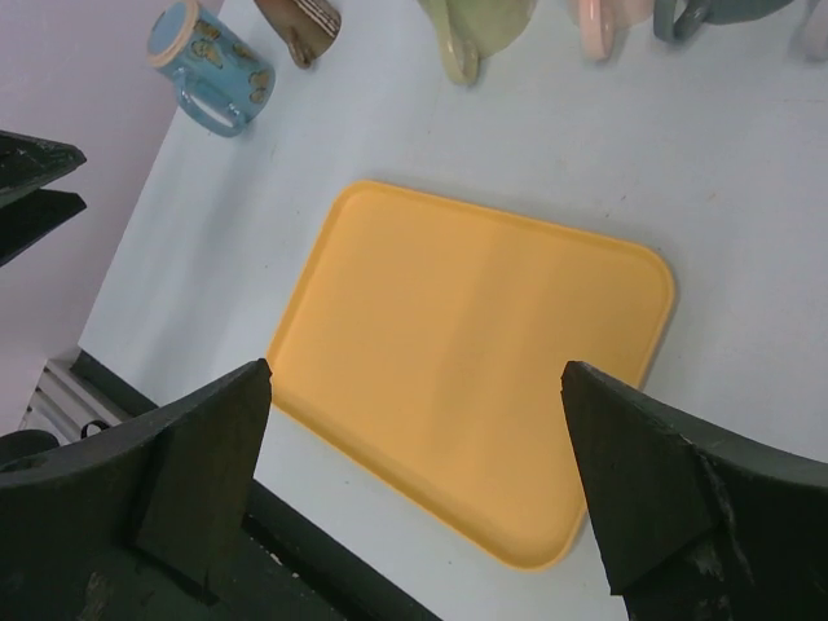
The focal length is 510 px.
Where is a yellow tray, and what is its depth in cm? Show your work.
Location: (437, 316)
Endpoints: (401, 491), (519, 216)
Apparent span = sqrt((519 - 401)^2 + (491 - 216)^2) = 299 px
True span ≈ 22.3 cm
Depth = focal length * true span / apparent span = 510 * 22.3 / 299 = 38.0 cm
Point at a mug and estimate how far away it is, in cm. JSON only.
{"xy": [211, 65], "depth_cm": 53.7}
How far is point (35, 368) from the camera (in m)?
0.705
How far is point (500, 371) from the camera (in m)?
0.360
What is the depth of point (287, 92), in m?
0.582
